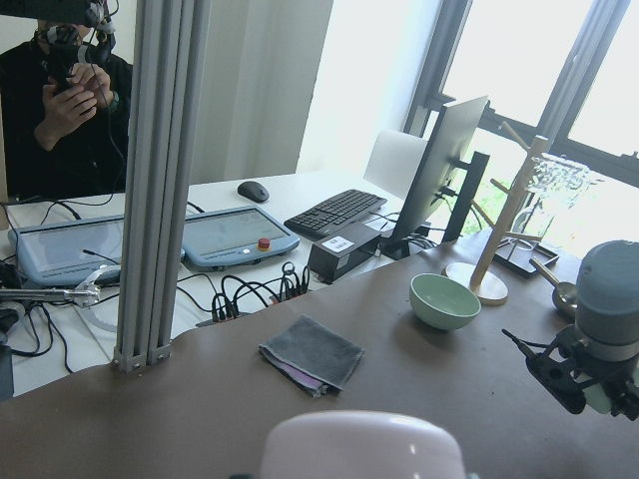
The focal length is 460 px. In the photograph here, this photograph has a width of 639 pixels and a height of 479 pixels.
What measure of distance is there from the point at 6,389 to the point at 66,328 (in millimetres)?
190

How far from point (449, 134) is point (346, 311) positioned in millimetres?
521

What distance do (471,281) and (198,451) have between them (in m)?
0.639

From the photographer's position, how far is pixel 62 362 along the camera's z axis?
2.286ft

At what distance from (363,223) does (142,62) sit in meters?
0.872

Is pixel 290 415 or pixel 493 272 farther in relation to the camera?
pixel 493 272

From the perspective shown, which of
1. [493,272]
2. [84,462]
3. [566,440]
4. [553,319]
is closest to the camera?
[84,462]

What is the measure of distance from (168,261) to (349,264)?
1.876 ft

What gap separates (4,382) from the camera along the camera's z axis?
0.581 m

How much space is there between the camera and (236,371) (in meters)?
0.620

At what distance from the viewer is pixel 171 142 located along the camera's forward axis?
0.482 meters

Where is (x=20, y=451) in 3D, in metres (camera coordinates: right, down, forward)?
(-0.301, 0.211, 0.464)

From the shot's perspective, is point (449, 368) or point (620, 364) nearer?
point (620, 364)

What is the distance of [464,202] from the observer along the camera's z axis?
1.251 meters

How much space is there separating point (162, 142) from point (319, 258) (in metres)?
0.589

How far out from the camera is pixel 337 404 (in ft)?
2.007

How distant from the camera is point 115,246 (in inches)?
37.02

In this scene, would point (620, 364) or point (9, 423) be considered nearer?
point (9, 423)

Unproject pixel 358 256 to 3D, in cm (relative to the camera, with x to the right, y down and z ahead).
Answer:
(9.2, 3.5, 109.6)

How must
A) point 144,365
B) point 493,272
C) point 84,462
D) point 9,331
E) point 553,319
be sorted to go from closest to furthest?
1. point 84,462
2. point 144,365
3. point 9,331
4. point 553,319
5. point 493,272

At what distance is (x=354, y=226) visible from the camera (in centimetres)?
116.1

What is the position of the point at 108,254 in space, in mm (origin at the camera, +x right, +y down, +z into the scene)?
(-416, 25, 912)

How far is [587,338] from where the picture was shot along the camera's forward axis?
0.536 meters
